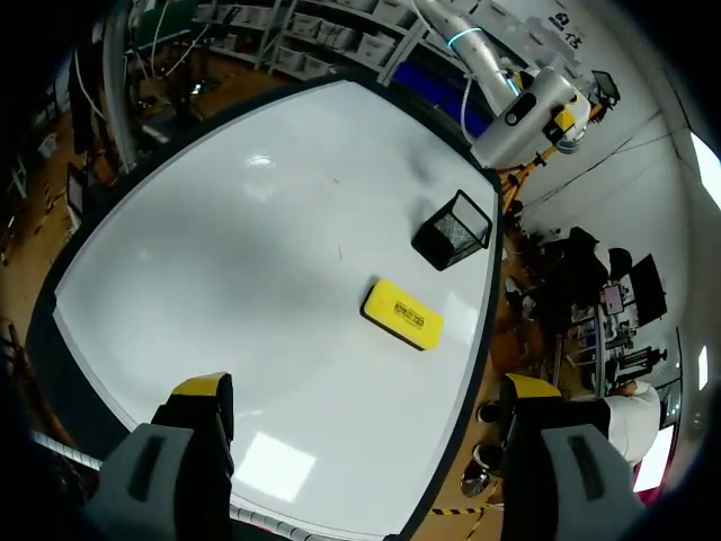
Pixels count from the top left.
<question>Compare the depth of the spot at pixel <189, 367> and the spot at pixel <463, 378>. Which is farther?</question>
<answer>From the camera's viewpoint, the farther of the spot at pixel <189, 367> and the spot at pixel <463, 378> is the spot at pixel <463, 378>.</answer>
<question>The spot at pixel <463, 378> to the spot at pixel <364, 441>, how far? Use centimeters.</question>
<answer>The Euclidean distance from the spot at pixel <463, 378> to the spot at pixel <364, 441> measures 18.1 cm.</answer>
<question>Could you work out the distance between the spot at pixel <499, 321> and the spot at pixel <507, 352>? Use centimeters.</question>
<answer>Between the spot at pixel <499, 321> and the spot at pixel <507, 352>, the distance is 24.5 cm.</answer>
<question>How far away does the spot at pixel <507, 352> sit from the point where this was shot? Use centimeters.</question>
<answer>The distance from the camera to the spot at pixel <507, 352> is 148.4 cm.</answer>
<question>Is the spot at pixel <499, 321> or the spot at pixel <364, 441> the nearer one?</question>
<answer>Of the spot at pixel <499, 321> and the spot at pixel <364, 441>, the camera is closer to the spot at pixel <364, 441>.</answer>
